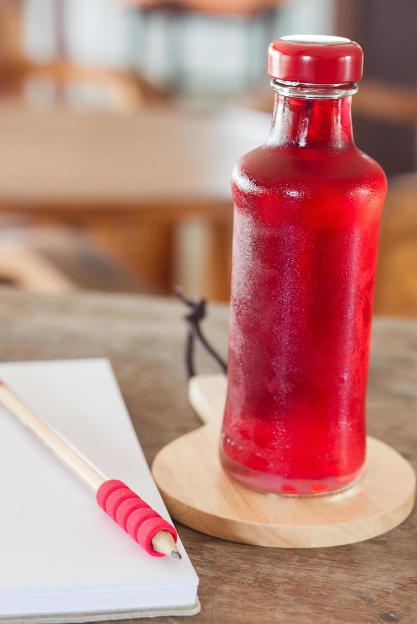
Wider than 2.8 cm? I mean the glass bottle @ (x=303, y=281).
Yes.
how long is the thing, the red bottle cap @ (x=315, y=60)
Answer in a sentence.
The real-world length of the red bottle cap @ (x=315, y=60) comes to approximately 3.8 cm.
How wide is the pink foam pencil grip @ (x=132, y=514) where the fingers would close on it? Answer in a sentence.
The breadth of the pink foam pencil grip @ (x=132, y=514) is about 1.3 cm.
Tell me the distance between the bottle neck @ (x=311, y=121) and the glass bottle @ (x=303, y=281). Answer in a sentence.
The bottle neck @ (x=311, y=121) and the glass bottle @ (x=303, y=281) are 6.5 cm apart.
